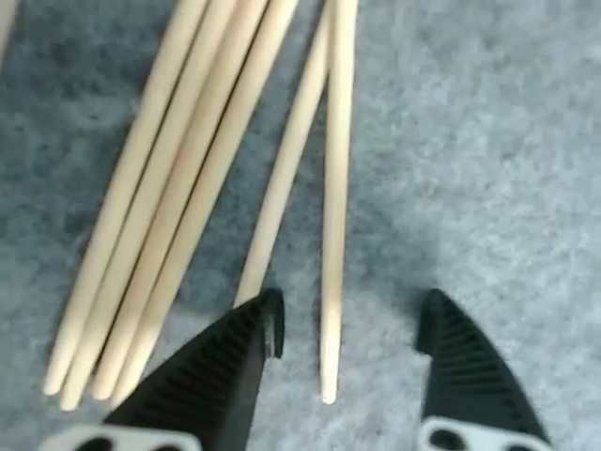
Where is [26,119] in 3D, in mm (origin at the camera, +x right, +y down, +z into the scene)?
(-73, -27, 108)

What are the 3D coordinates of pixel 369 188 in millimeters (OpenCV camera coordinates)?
(17, -11, 121)

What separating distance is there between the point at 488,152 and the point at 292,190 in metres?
0.058

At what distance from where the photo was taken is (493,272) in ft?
0.430

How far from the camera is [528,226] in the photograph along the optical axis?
0.423 feet

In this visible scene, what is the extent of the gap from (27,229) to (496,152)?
13.2 cm

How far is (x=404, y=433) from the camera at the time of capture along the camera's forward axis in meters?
0.140

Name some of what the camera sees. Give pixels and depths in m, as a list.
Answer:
- loose pale wooden chopsticks (202, 178): 0.114 m

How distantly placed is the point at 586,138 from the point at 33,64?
15.2 cm

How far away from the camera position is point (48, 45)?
105 millimetres

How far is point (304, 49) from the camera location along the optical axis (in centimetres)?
11.1

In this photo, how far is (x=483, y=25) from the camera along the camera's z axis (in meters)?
0.115

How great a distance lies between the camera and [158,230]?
0.115 m

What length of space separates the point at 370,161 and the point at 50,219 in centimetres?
8.9

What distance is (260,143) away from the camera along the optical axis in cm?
11.5
